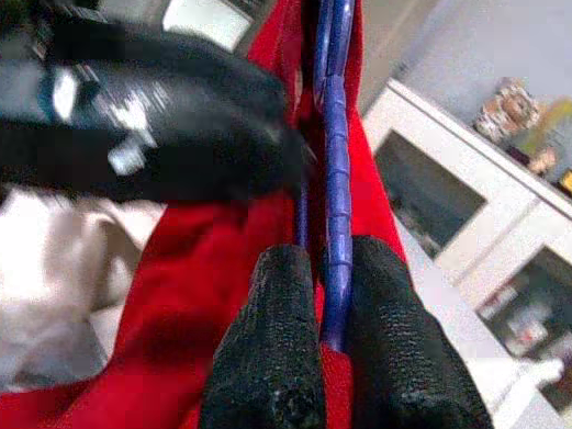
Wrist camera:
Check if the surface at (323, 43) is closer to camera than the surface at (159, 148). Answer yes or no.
No.
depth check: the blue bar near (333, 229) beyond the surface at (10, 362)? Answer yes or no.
No.
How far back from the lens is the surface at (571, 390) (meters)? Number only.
0.907
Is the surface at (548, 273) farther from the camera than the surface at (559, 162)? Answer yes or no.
No.
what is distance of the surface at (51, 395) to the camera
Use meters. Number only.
0.190
